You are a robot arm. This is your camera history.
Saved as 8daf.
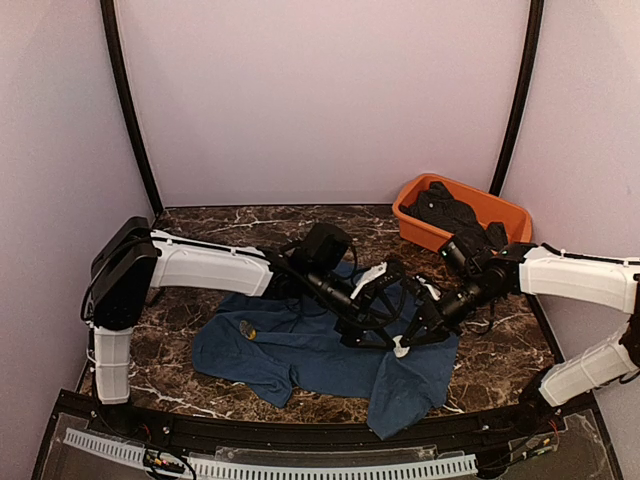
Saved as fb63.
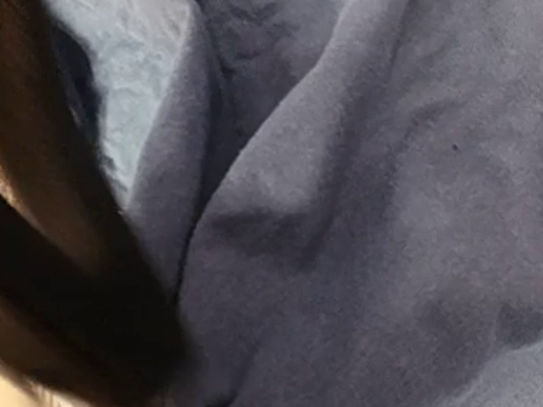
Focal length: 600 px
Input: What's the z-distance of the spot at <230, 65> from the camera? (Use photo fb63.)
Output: 20.7 centimetres.
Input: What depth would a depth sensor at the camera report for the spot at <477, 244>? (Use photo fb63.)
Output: 15.2 centimetres.
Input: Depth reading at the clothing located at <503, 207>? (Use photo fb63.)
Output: 14.8 centimetres.
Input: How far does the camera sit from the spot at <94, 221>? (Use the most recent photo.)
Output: 6.8 centimetres.
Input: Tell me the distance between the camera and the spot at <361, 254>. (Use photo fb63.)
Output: 17.2 centimetres.
